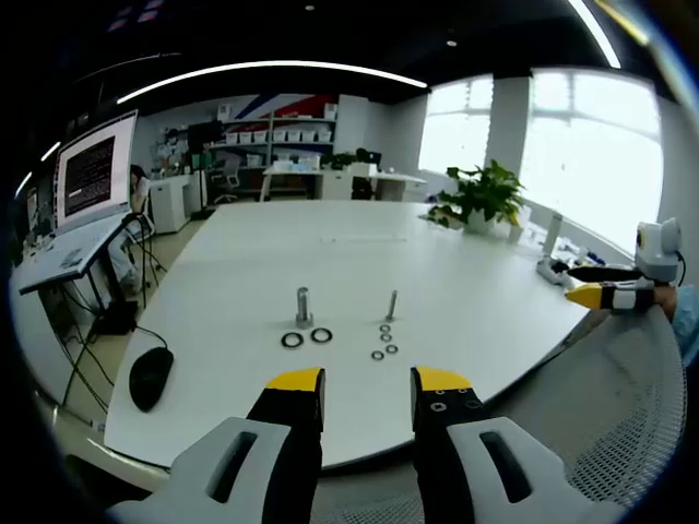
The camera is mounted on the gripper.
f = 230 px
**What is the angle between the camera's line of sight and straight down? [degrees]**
63°

